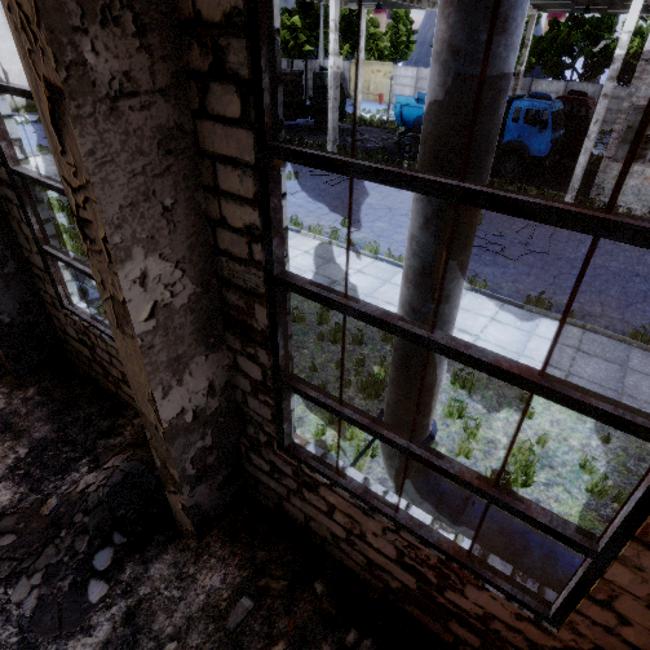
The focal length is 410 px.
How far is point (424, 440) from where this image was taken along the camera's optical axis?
4.75 meters

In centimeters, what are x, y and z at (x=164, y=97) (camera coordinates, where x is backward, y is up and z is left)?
(-283, 150, 105)

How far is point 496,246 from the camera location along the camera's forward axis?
44.8 feet

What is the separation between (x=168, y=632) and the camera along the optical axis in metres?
4.32

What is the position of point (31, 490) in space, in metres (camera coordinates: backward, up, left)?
(-5.68, -2.15, 3.78)

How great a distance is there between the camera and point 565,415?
7306 mm

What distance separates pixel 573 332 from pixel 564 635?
803 cm

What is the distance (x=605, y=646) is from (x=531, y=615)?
1.66 ft

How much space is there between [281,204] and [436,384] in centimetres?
243

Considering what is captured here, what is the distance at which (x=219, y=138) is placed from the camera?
2.95 metres

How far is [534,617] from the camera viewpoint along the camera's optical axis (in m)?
3.14

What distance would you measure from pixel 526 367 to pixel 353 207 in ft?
49.5

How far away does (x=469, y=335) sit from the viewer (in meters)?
9.38

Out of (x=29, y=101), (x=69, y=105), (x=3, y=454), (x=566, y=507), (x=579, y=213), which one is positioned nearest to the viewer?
(x=579, y=213)

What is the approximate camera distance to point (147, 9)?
2.57m

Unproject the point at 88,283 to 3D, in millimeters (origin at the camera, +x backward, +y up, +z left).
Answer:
(-11069, 1055, 5979)

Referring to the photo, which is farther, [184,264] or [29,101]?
[29,101]

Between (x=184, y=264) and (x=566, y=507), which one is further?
(x=566, y=507)

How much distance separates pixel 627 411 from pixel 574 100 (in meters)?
25.9

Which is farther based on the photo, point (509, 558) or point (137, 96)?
point (509, 558)

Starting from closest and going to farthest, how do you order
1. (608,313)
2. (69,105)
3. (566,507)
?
(69,105) < (566,507) < (608,313)

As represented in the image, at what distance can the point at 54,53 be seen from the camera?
2.31m

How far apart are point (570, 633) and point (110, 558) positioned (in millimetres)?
4683
